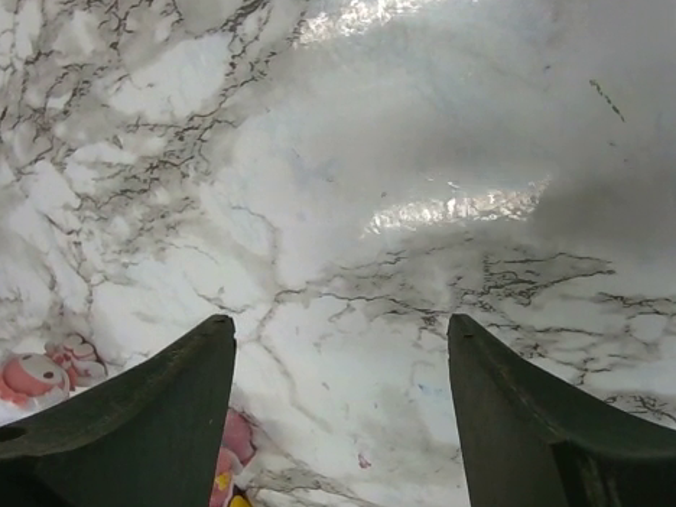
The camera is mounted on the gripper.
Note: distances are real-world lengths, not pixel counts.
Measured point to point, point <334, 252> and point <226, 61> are 7.9 centimeters apart.
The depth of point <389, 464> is 25.4 centimeters.
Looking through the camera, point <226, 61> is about 20.3 centimeters away.
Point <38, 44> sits 25.6 centimeters from the camera.
